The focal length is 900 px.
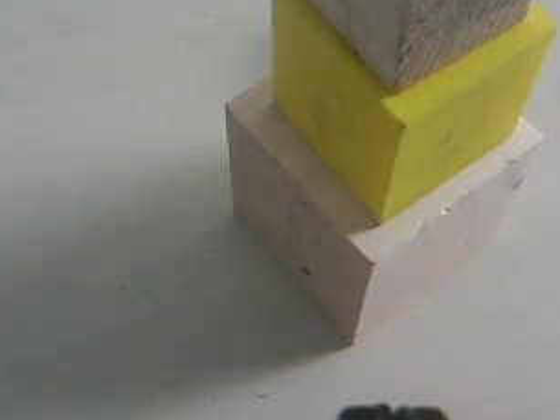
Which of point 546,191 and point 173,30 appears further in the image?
point 173,30

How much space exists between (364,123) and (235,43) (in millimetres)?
180

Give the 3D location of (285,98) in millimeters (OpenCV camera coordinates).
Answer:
(2, -36, 296)

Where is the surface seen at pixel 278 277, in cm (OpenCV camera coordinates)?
(-0.1, 2.7, 36.7)

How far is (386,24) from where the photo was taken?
22.1cm

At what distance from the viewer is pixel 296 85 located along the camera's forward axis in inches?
11.12

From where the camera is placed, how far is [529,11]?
25.4 cm

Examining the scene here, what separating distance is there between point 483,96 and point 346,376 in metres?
0.14

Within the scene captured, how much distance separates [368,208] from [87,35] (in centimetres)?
19.1

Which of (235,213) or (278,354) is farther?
(235,213)

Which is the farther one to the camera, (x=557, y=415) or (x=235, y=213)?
(x=235, y=213)

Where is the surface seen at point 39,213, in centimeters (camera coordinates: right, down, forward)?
(-9.5, 0.2, 37.9)

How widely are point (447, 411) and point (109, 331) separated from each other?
5.23 inches

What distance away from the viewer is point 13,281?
365 millimetres

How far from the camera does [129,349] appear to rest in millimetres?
352

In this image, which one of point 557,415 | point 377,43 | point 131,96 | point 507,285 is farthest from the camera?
point 131,96

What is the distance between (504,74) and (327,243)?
88 millimetres

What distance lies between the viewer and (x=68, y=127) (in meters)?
0.40

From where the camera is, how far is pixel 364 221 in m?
0.29

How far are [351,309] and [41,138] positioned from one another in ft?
0.52

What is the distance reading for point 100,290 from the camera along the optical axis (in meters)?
0.36

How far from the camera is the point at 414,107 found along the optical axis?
0.787ft

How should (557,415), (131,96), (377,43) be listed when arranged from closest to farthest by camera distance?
(377,43) < (557,415) < (131,96)
